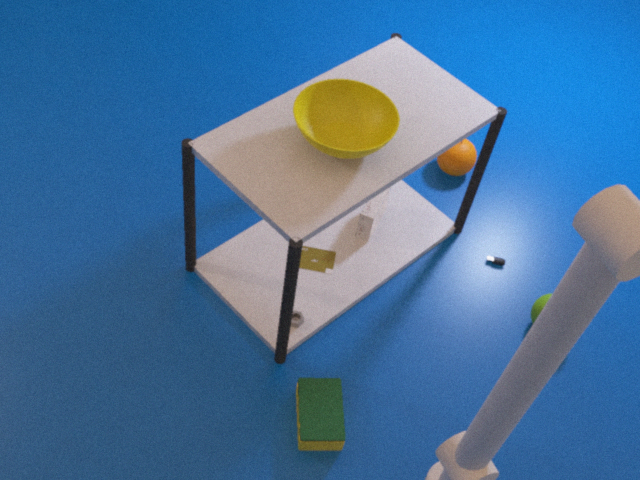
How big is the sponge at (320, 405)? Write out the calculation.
Actual span ≈ 11.5 cm
Edge pixels: (319, 378), (322, 450)
Span in pixels = √((322 - 319)² + (450 - 378)²) = 72 px
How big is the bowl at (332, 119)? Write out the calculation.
Actual span ≈ 16.2 cm
Edge pixels: (295, 119), (399, 119)
Span in pixels = 399 - 295 = 104 px
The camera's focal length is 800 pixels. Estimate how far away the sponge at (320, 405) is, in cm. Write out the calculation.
Distance = focal length · actual span / span in pixels = 800 · 11.5 / 72 = 127.8 cm
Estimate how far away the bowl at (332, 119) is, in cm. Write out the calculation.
Distance = focal length · actual span / span in pixels = 800 · 16.2 / 104 = 124.6 cm
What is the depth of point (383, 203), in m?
1.529
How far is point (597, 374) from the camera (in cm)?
142.0
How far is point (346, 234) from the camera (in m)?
1.546
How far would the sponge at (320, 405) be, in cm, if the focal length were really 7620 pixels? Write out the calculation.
Distance = focal length · actual span / span in pixels = 7620 · 11.5 / 72 = 1217.1 cm
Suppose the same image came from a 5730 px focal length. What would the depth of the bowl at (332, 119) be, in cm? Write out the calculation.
Distance = focal length · actual span / span in pixels = 5730 · 16.2 / 104 = 892.6 cm
